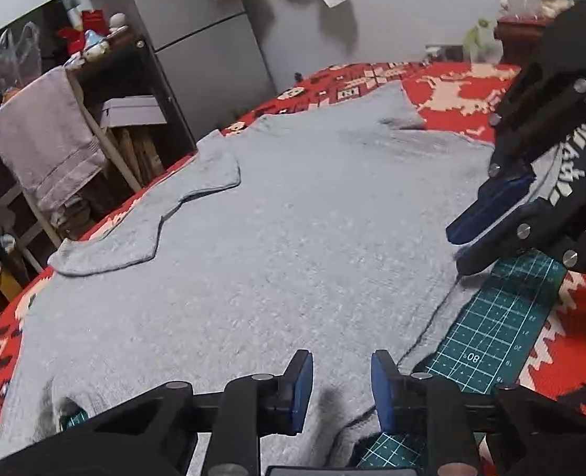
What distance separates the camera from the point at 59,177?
1019mm

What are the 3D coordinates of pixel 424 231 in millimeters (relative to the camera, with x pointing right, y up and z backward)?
(85, 5, -245)

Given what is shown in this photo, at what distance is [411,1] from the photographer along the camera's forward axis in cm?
118.1

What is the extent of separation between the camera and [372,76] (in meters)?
0.557

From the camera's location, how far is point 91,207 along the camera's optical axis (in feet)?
5.003

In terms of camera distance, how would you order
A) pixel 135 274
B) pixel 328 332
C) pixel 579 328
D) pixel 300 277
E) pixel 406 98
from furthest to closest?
pixel 406 98, pixel 135 274, pixel 300 277, pixel 328 332, pixel 579 328

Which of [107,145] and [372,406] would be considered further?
[107,145]

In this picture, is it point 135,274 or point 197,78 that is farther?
point 197,78

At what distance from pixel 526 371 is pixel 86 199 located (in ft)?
5.605

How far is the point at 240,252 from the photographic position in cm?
30.0

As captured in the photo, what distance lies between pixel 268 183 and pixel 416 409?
296mm

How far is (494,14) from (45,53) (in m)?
1.800

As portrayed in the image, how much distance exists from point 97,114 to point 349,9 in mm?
1119

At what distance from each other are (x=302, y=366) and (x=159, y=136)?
175.5 centimetres

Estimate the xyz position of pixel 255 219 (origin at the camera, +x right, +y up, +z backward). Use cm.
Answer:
(-3.1, 1.6, -32.9)

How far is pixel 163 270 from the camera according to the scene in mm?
321

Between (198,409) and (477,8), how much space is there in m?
1.390

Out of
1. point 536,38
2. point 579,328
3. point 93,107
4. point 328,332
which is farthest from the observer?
point 93,107

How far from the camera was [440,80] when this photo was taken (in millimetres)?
460

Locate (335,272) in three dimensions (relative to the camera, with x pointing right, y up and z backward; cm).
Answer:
(2.6, -2.2, -24.5)

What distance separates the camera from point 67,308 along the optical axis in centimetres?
33.4

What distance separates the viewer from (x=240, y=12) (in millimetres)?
1603

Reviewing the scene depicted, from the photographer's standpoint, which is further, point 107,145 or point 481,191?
point 107,145
